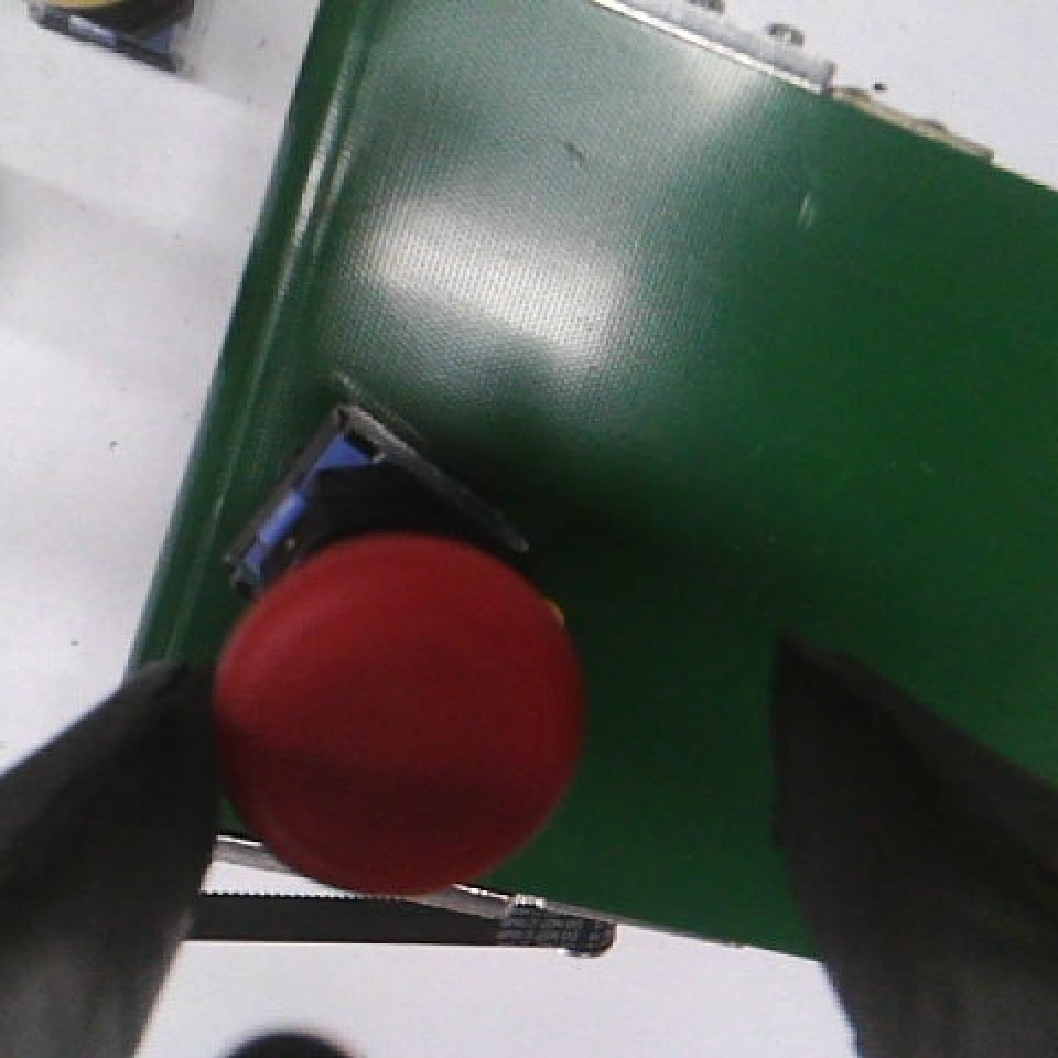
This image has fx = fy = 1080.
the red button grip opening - 4.1 centimeters
